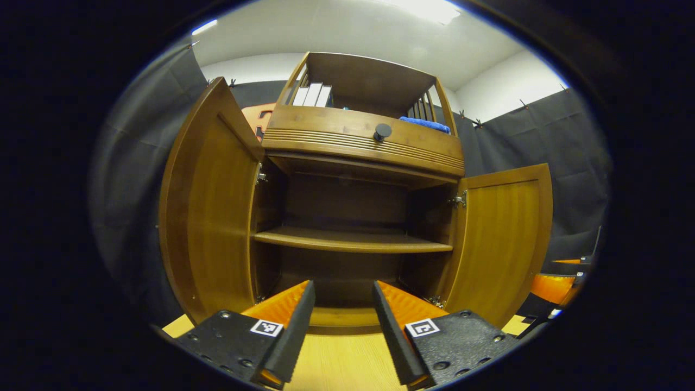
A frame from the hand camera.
> Less than 23 centimetres between the lens and the round dark knob located at column 383, row 131?
A: Yes B: No
B
> What's the camera depth reading for the blue cloth located at column 426, row 123?
A: 62.3 centimetres B: 126.9 centimetres C: 88.9 centimetres D: 43.7 centimetres
D
> How far away from the viewer does the wooden shoe cabinet located at column 358, row 146 sit?
A: 37.6 centimetres B: 73.0 centimetres C: 141.7 centimetres
A
> For this image, is the surface at column 473, row 202 less than 20 centimetres away from the camera?
A: No B: Yes
A
> The blue cloth located at column 426, row 123 and the round dark knob located at column 383, row 131: distance?
A: 36.6 centimetres B: 19.9 centimetres
B
> How far away from the viewer does the surface at column 285, row 264 sit?
A: 36.8 centimetres B: 131.0 centimetres C: 19.5 centimetres D: 69.5 centimetres
D
> how far away is the surface at column 454, row 258 from the camera in this shot
A: 17.0 centimetres B: 58.3 centimetres C: 38.7 centimetres D: 25.7 centimetres
C
